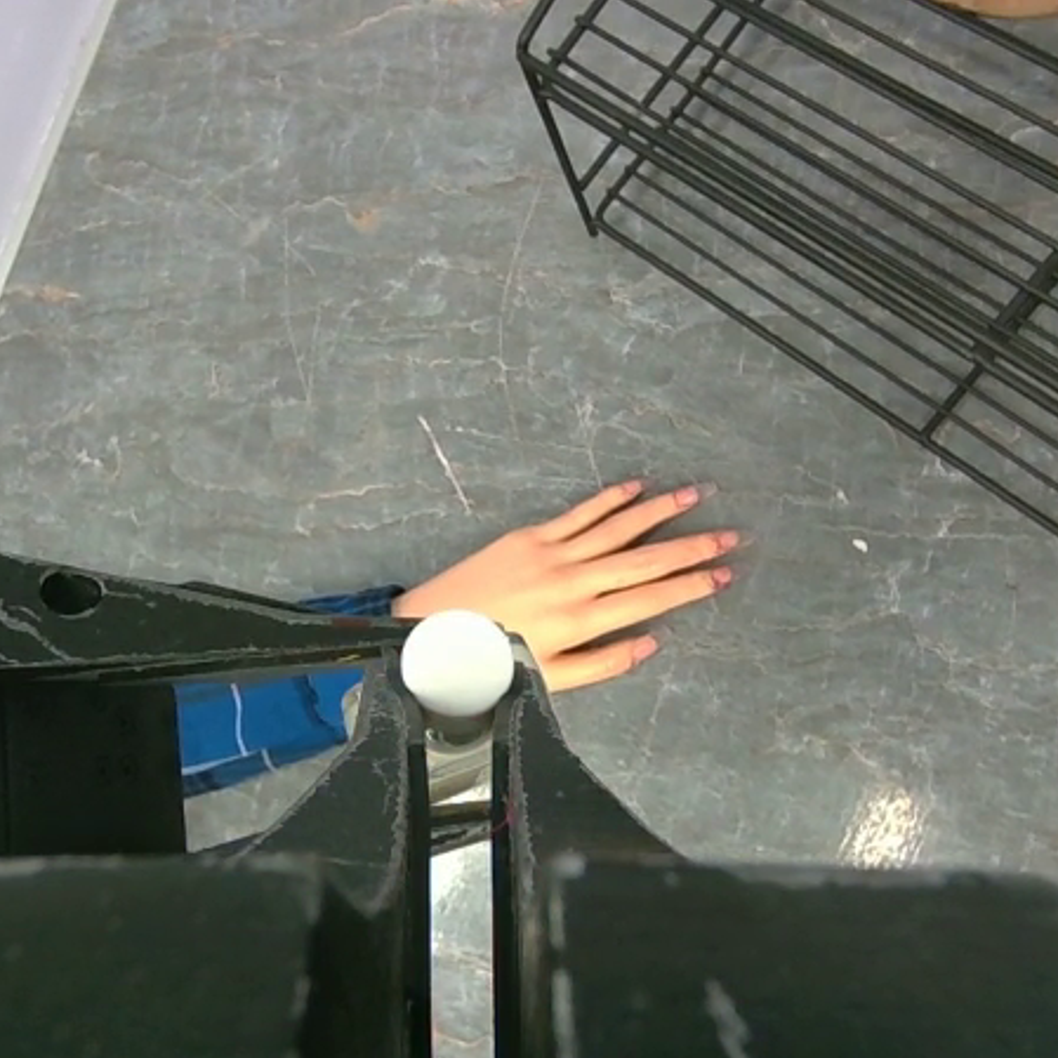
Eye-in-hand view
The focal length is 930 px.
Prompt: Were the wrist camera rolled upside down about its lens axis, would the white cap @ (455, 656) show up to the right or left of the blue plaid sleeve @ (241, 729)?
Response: left

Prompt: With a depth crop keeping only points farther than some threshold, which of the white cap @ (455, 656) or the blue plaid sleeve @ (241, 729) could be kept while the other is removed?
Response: the blue plaid sleeve

